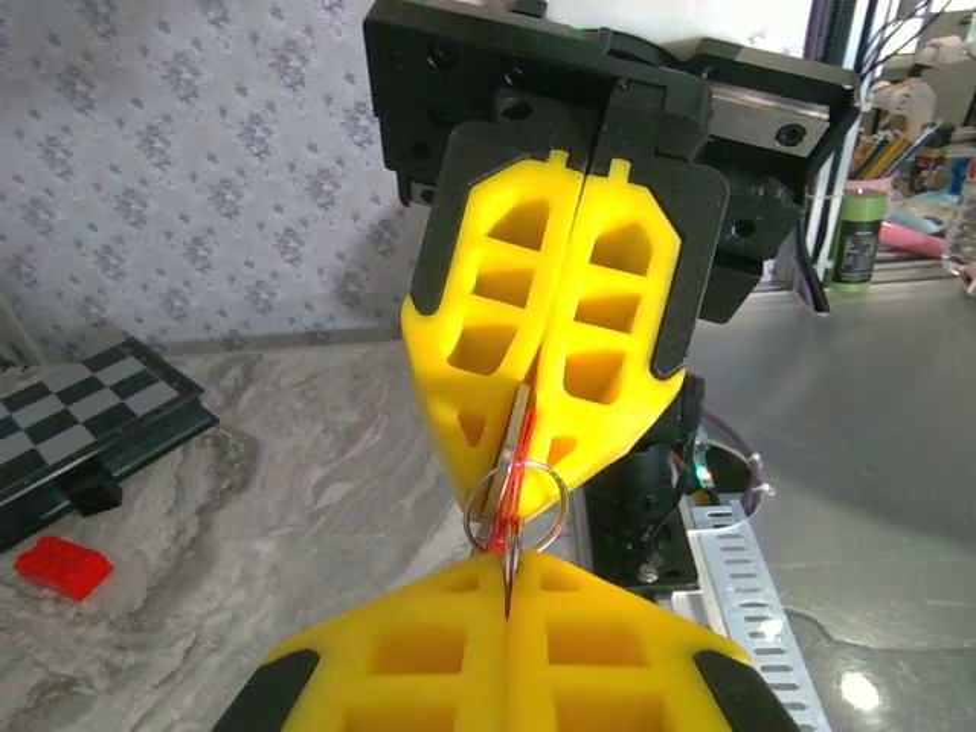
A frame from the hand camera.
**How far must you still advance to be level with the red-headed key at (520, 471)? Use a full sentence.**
The gripper's remaining advance to be level with the red-headed key at (520, 471) is 1.1 centimetres.

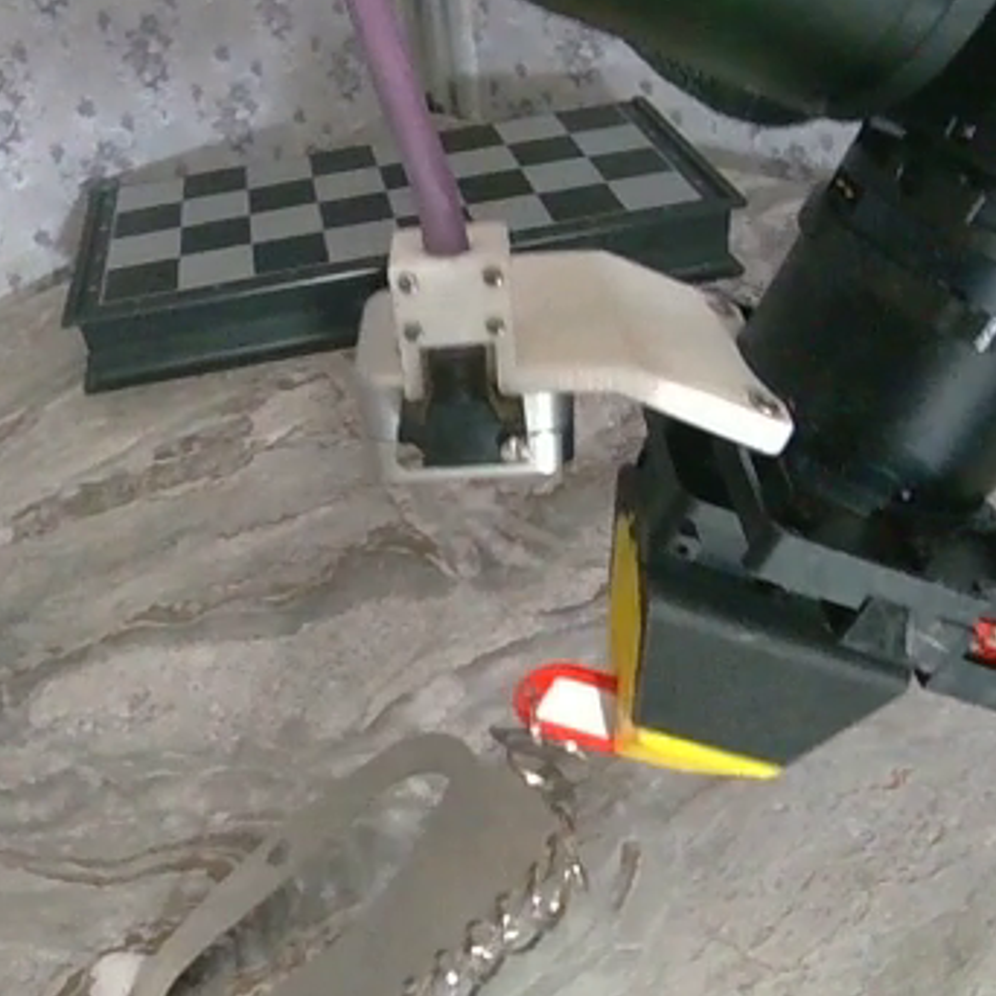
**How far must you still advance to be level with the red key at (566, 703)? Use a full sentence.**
The gripper's remaining advance to be level with the red key at (566, 703) is 15.0 centimetres.

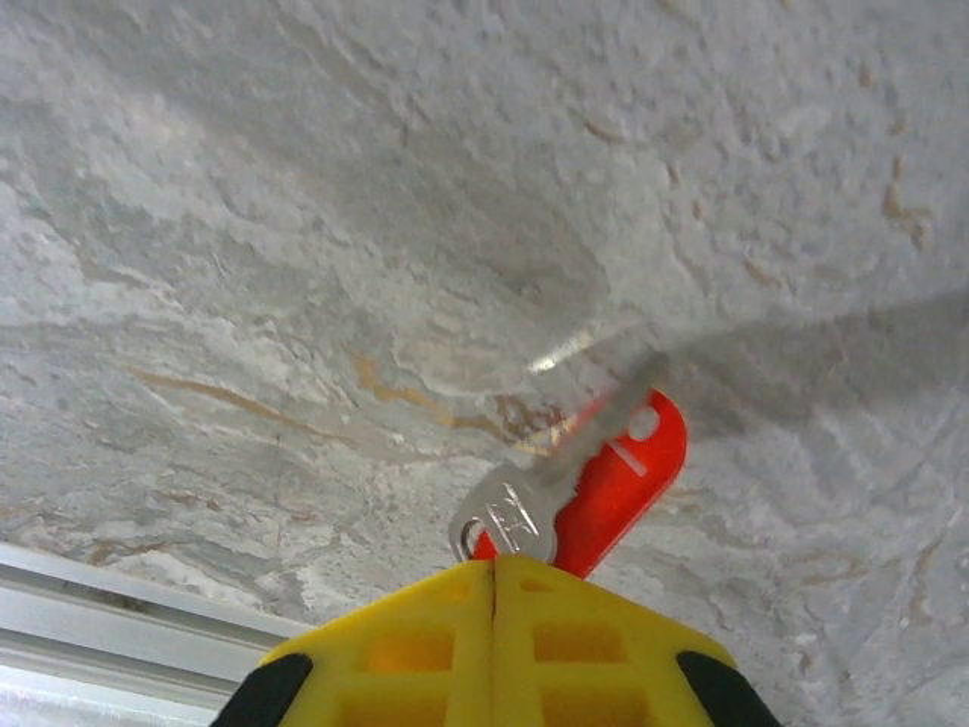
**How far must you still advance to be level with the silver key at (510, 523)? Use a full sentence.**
The gripper's remaining advance to be level with the silver key at (510, 523) is 1.6 centimetres.

